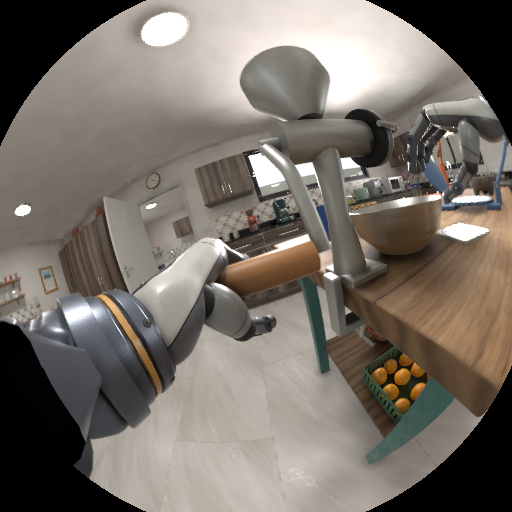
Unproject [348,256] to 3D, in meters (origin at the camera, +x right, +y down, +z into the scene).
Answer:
(0.118, 0.001, 0.192)

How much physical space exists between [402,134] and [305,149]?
390.4 centimetres

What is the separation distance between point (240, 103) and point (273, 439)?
2942mm

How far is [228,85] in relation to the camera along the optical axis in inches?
42.08

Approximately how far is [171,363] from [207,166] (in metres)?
2.426

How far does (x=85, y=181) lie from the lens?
52.88 inches

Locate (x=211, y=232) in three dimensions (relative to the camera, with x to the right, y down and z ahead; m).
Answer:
(-0.676, -0.357, 2.474)

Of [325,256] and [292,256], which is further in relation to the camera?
[325,256]

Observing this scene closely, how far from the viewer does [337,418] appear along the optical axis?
48.2cm

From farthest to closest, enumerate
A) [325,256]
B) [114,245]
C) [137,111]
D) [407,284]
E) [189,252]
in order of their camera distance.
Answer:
[114,245]
[137,111]
[325,256]
[407,284]
[189,252]

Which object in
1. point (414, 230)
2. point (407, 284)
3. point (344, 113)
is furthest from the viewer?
point (344, 113)

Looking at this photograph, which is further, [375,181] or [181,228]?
[181,228]

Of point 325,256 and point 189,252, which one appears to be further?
point 325,256

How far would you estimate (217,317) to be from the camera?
94 mm

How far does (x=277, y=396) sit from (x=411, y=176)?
4.405 metres

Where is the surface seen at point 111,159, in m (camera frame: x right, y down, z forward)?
(-1.900, -1.269, 1.356)

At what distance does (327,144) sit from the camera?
16.4 cm

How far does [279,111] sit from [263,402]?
4.032 ft

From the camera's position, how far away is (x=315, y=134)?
0.155m

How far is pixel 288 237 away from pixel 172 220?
4948 millimetres

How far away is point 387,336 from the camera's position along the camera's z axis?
11.9cm

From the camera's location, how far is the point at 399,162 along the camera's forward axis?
7.165ft

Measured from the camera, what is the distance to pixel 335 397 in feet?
2.020
